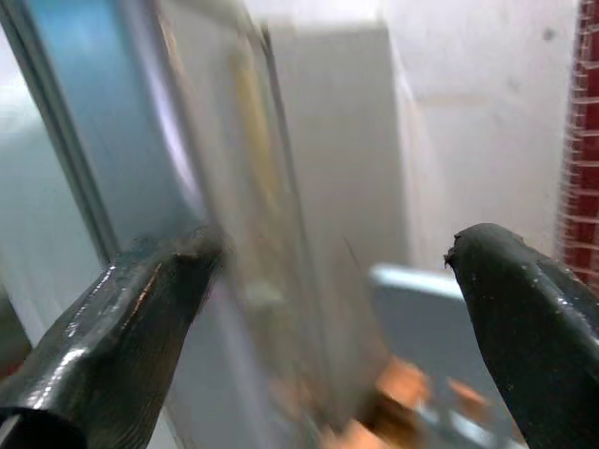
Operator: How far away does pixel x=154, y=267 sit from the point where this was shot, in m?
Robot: 0.070 metres
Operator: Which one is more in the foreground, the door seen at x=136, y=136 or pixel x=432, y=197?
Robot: the door seen at x=136, y=136
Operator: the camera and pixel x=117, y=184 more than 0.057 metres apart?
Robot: yep
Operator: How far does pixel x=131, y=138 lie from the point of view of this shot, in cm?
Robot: 9.0 centimetres
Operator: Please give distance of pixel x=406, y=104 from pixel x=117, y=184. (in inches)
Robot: 32.4 inches
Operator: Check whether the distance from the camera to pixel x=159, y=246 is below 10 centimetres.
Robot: yep
